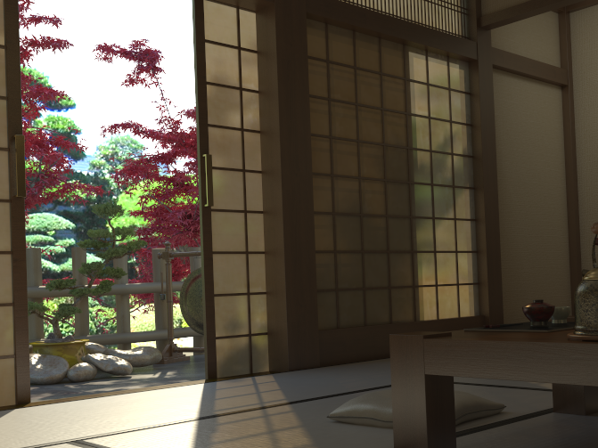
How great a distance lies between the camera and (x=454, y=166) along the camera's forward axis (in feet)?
19.8

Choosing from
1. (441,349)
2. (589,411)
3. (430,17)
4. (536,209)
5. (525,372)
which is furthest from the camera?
(536,209)

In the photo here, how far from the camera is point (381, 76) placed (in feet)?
18.3

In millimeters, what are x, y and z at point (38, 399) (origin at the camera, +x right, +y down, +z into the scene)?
(-1551, 1049, 4746)

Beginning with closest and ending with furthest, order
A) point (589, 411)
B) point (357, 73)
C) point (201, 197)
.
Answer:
point (589, 411) → point (201, 197) → point (357, 73)

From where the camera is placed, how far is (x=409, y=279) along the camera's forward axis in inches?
221

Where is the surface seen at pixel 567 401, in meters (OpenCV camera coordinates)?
(0.97, 0.64, 2.79)

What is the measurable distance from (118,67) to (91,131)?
3.27ft

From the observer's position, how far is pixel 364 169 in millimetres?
5387

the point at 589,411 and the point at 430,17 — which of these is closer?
the point at 589,411

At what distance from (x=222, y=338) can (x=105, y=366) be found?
4.86 feet

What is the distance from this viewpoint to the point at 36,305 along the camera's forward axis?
591 centimetres

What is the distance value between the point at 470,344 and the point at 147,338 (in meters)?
5.40

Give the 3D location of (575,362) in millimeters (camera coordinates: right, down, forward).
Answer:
(658, 328, 1837)

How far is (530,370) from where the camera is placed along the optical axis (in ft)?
6.33

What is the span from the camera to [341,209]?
5218 mm

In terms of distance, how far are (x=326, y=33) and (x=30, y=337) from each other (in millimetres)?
3482

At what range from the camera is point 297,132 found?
4.89 metres

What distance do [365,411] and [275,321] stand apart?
6.78 ft

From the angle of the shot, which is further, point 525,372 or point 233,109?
point 233,109

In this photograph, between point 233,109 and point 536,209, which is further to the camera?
point 536,209

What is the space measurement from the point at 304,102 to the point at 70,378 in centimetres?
251

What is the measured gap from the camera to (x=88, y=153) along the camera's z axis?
1077 centimetres
